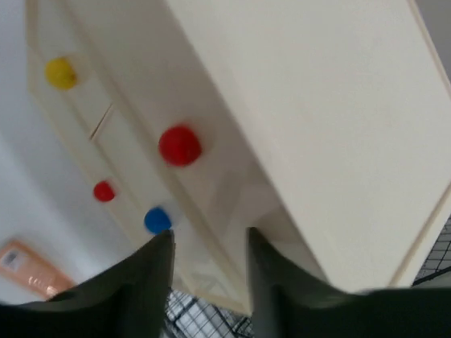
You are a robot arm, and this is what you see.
Prompt: If objects were handed over in order from the top of the image to the bottom, which of the round blue knob at (157, 221) or the yellow knob at (61, 75) would be handed over last?
A. the yellow knob
B. the round blue knob
Response: B

Prompt: Pulling the yellow knob at (61, 75) toward the side edge of the photo it's closest to: left or right?
A. right
B. left
Response: B

Prompt: Listing them left to right as the camera sees them, which should I name first, the round blue knob at (157, 221) or the yellow knob at (61, 75)?
A. the round blue knob
B. the yellow knob
Response: B

